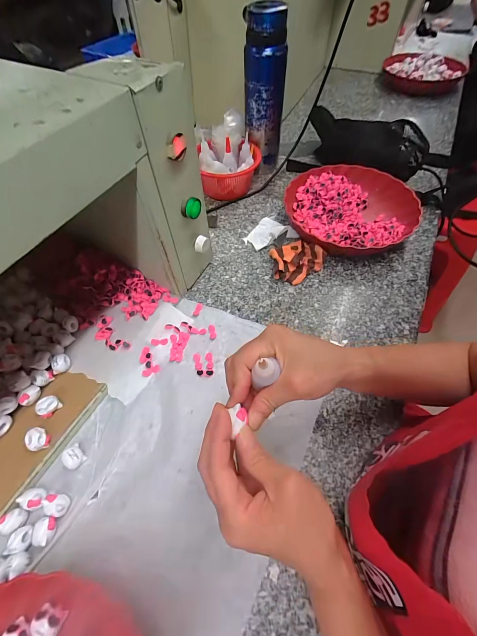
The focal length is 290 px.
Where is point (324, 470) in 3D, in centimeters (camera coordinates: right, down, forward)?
(10.2, 18.1, 34.1)

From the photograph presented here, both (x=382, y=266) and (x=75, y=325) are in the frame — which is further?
(x=382, y=266)

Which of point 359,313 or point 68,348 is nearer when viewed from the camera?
point 68,348

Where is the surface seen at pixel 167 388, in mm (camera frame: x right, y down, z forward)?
(-99, 97, 398)

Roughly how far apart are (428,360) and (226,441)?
237 mm

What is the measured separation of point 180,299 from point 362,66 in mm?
1222

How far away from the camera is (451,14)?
4.553ft

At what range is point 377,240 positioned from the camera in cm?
49.9

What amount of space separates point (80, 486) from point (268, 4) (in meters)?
0.768

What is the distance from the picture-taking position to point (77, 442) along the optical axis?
360 millimetres

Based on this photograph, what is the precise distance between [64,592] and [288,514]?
259 mm

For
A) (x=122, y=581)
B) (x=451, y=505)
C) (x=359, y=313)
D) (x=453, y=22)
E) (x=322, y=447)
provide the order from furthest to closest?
1. (x=453, y=22)
2. (x=359, y=313)
3. (x=322, y=447)
4. (x=122, y=581)
5. (x=451, y=505)

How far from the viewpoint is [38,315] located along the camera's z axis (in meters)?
0.438

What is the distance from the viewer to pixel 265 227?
575mm

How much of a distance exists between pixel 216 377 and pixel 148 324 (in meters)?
0.135

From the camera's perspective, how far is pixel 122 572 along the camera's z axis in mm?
287

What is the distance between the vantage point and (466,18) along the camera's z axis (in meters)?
1.398

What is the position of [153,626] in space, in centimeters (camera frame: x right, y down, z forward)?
(-8.0, 29.1, 27.1)

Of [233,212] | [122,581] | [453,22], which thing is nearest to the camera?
[122,581]

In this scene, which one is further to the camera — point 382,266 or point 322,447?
point 382,266

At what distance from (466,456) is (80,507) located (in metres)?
0.375

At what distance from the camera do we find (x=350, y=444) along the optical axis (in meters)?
0.357

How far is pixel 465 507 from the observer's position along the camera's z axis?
18.1 cm
